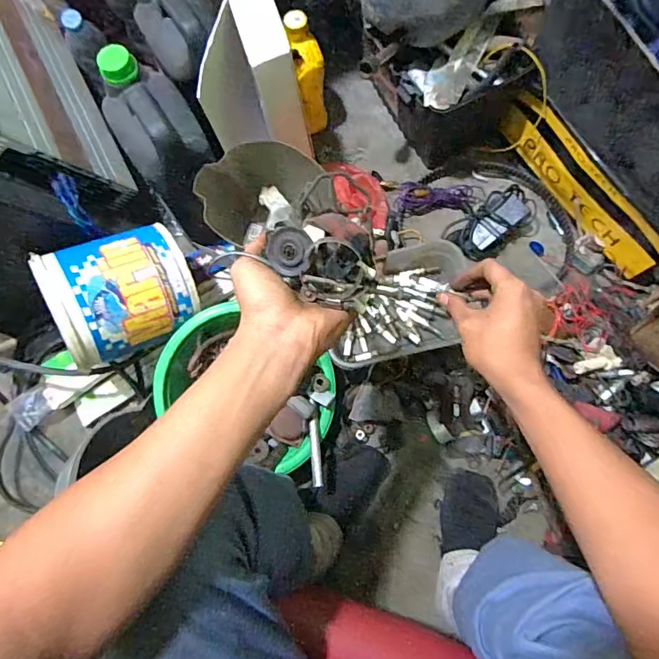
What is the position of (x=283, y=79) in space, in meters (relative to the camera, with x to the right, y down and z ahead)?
(-0.065, -0.358, 0.674)

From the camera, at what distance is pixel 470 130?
88.4cm

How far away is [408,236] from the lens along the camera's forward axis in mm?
899

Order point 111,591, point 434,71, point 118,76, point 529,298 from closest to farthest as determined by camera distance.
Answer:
point 111,591, point 529,298, point 118,76, point 434,71

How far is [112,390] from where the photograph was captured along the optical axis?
0.831 m

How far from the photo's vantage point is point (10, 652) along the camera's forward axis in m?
0.245

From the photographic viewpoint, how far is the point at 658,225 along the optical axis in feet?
2.354

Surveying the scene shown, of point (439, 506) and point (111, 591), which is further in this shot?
point (439, 506)

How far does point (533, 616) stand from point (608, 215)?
0.670 meters

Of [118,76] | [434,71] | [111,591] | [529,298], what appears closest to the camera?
[111,591]

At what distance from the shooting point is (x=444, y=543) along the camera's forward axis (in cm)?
76.7

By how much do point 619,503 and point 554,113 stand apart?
26.99 inches

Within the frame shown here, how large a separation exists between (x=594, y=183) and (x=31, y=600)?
2.935ft

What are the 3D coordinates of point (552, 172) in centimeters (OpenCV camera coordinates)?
(40.8, -28.7, 86.1)

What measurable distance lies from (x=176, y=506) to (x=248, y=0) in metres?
0.653

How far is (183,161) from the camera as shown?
2.131 ft

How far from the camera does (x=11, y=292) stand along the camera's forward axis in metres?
0.767

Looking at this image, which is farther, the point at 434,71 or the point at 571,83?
the point at 434,71

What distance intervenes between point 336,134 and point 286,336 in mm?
729

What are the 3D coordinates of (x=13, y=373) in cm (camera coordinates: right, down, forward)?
(-56.5, 7.9, 84.0)

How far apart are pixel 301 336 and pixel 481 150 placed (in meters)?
0.727

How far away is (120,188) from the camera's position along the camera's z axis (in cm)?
72.8

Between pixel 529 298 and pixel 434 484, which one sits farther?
pixel 434 484
